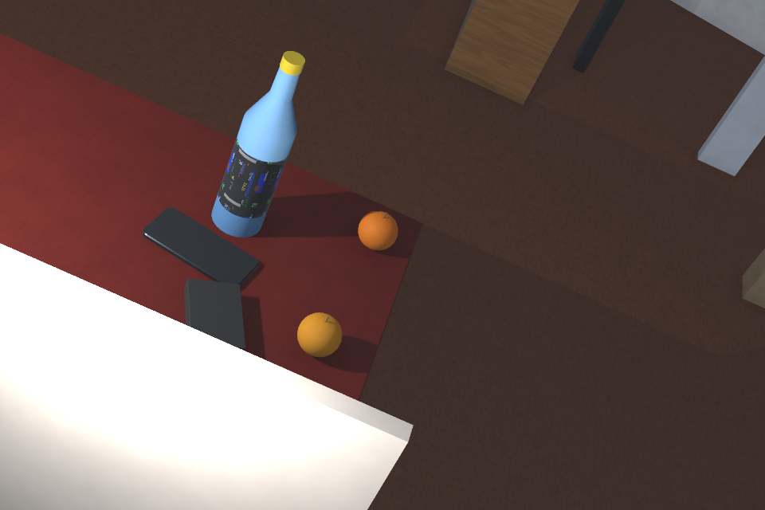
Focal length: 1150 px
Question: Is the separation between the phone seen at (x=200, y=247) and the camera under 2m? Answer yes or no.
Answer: yes

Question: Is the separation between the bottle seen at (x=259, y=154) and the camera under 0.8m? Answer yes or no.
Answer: no

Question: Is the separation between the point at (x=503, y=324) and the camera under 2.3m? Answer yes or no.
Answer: no

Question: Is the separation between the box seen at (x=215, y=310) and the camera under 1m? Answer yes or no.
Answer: no

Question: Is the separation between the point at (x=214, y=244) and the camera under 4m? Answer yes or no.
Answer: yes

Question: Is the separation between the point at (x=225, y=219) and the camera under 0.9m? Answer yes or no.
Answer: no

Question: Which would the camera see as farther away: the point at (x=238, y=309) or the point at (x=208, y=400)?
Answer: the point at (x=238, y=309)

